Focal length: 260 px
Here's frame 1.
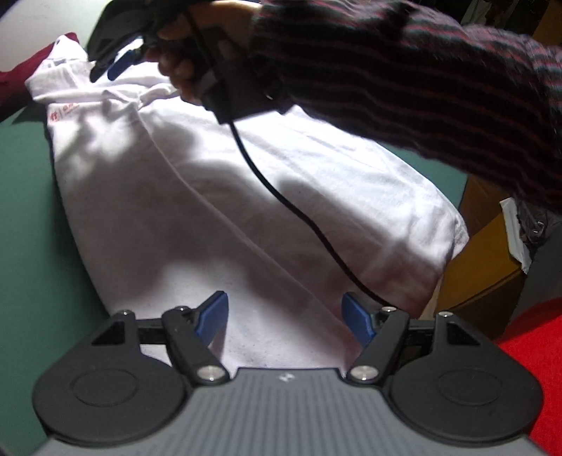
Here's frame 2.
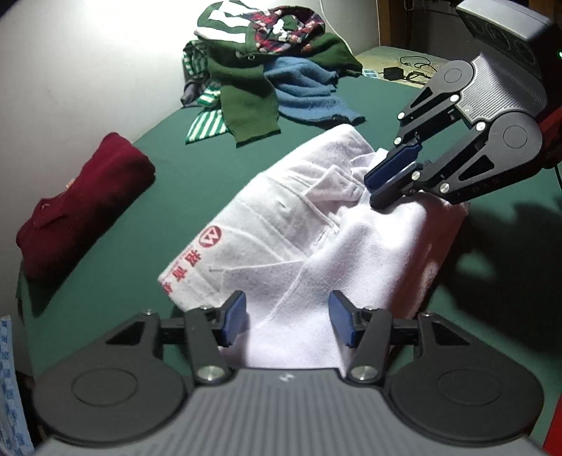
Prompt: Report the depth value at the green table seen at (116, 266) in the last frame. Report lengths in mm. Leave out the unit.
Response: 267

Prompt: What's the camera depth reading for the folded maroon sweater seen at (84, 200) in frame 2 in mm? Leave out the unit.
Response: 282

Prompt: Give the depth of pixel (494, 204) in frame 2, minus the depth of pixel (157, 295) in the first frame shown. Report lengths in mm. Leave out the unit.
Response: 69

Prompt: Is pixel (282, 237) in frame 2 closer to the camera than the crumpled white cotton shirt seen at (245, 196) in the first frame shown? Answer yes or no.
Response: Yes.

